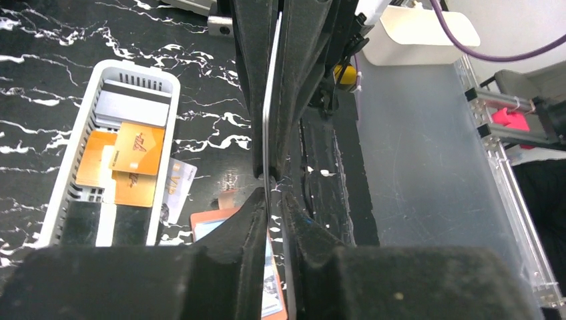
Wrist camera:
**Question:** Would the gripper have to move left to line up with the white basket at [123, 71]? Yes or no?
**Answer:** yes

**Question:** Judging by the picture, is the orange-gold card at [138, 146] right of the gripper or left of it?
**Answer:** left

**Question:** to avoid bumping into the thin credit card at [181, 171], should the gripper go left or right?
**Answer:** right

